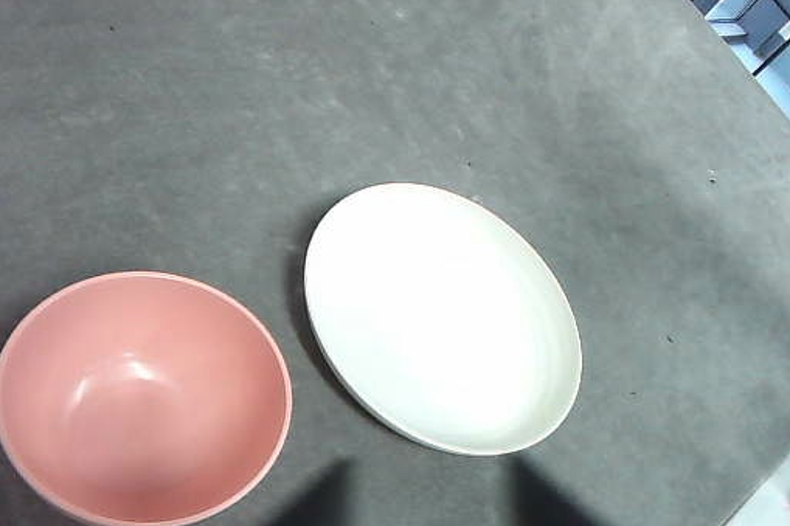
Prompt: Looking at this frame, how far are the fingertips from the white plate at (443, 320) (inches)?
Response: 13.8

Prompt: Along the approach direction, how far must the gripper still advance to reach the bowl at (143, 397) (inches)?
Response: 8.2

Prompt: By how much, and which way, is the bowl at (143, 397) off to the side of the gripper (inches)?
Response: 5.7 to the left

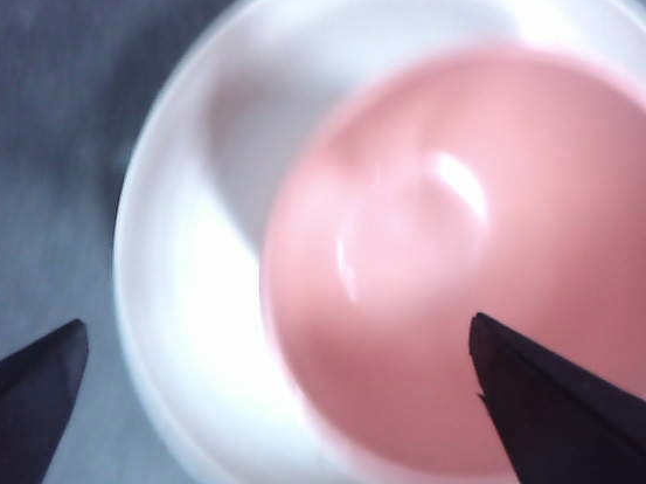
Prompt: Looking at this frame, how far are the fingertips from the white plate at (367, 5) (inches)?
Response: 4.0

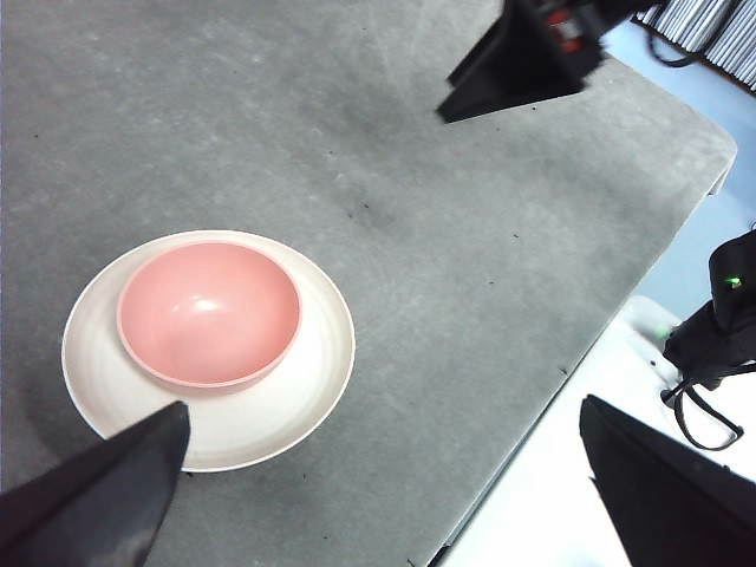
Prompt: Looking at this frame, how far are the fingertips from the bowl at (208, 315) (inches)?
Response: 12.8

